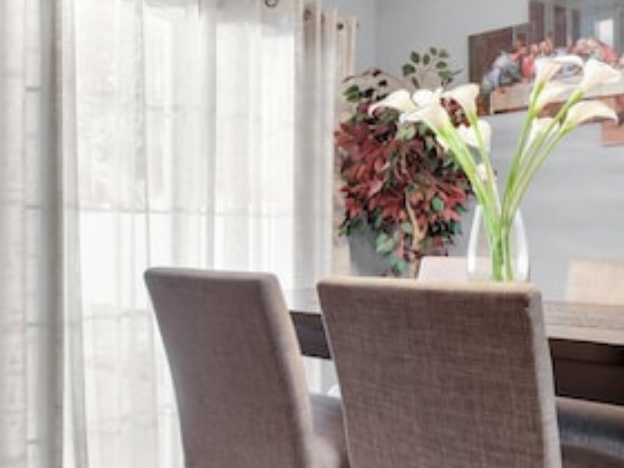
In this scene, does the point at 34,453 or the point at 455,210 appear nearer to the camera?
the point at 34,453

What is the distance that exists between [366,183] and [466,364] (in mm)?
2042

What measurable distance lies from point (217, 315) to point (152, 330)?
3.33 ft

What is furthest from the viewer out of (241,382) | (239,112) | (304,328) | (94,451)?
(239,112)

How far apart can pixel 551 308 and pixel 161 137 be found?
1.46 metres

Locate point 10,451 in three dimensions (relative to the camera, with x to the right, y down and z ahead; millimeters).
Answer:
(-902, 647, 1989)

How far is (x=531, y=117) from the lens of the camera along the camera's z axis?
5.72 feet

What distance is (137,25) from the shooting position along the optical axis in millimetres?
2407

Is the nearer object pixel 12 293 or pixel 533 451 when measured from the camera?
pixel 533 451

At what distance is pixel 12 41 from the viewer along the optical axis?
201 cm

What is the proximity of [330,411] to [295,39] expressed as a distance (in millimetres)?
1804

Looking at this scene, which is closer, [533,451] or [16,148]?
[533,451]

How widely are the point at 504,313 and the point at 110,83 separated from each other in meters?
1.68

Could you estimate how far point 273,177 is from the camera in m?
3.05

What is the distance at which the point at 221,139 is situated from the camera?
280 centimetres

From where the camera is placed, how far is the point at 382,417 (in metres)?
1.32

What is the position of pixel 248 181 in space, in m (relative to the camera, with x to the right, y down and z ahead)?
(-0.27, -0.21, 2.87)

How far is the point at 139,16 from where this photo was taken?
7.92 feet

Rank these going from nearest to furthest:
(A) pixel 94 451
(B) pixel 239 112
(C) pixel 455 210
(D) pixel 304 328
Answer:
(D) pixel 304 328, (A) pixel 94 451, (B) pixel 239 112, (C) pixel 455 210

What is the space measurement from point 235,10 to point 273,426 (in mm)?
1877

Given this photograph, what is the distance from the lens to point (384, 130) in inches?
127

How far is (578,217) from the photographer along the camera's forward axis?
10.3 ft

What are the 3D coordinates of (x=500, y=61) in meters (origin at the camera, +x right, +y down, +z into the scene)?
(0.86, -0.80, 3.34)
